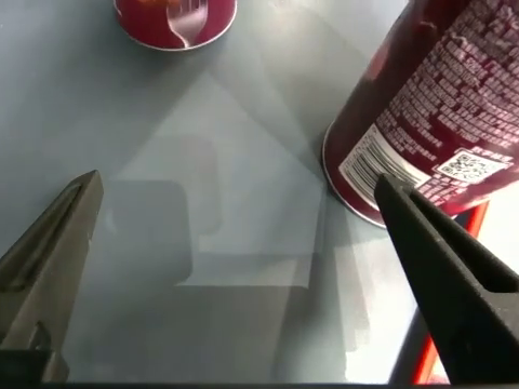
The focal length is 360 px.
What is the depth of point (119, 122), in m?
0.164
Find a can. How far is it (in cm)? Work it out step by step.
Pixel: (170, 25)
Edges: (121, 25), (230, 25)
Apparent size = 230 - 121 = 109 px
Real size ≈ 5.4 cm
Distance = focal length × real size / apparent size = 360 × 5.4 / 109 = 17.8 cm
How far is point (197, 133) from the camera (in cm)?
16.2
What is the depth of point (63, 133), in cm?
16.2
